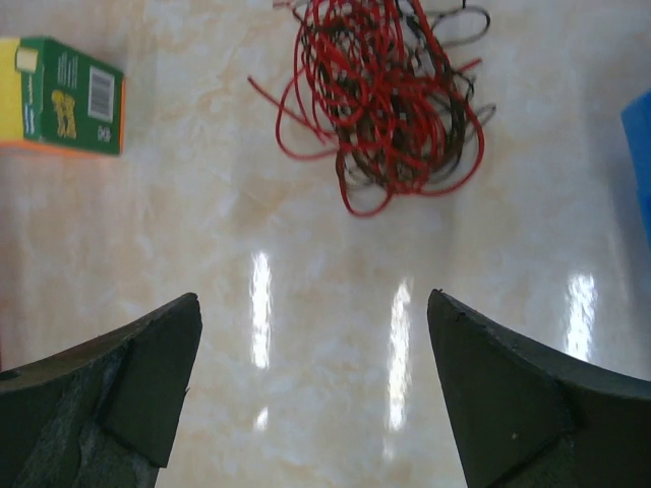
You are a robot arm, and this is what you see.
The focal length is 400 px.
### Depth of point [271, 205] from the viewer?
0.29 m

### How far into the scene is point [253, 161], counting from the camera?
0.29 m

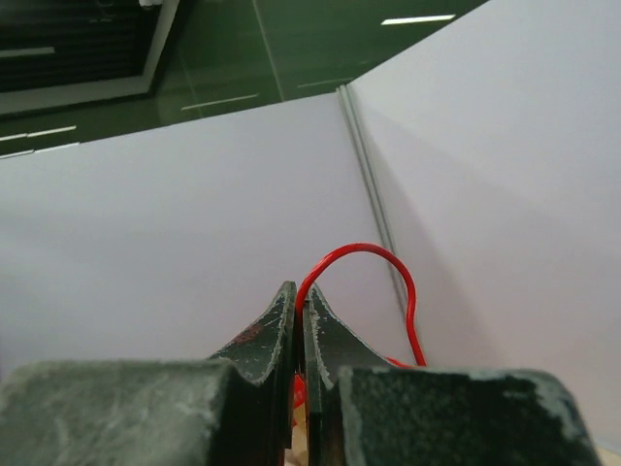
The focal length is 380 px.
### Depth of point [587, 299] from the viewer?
0.73 m

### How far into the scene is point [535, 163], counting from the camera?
0.73 m

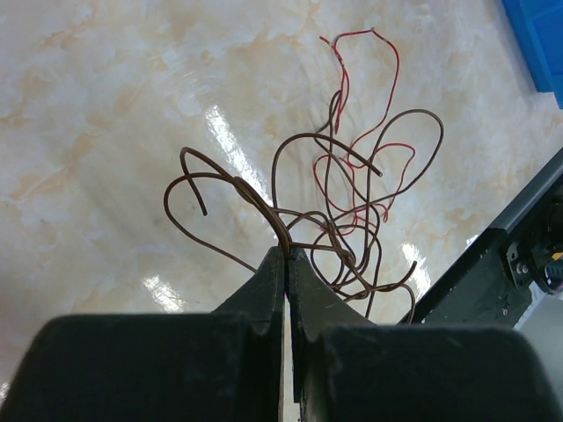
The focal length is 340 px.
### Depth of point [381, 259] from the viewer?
0.29 m

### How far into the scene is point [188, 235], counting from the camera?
0.21 m

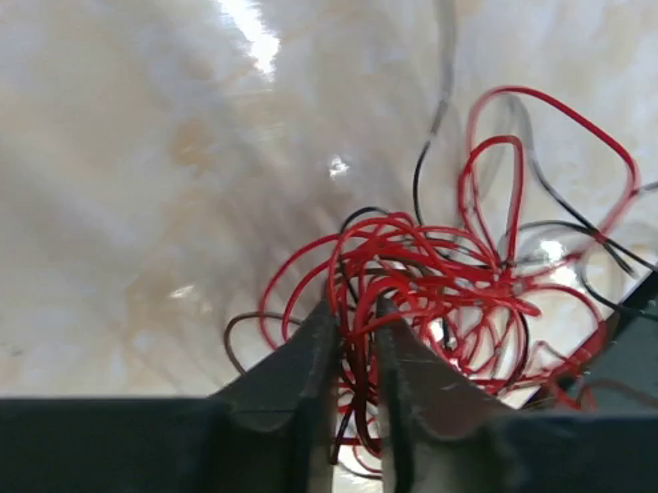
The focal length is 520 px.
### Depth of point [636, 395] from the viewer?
0.32 m

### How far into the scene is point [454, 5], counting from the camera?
0.17 m

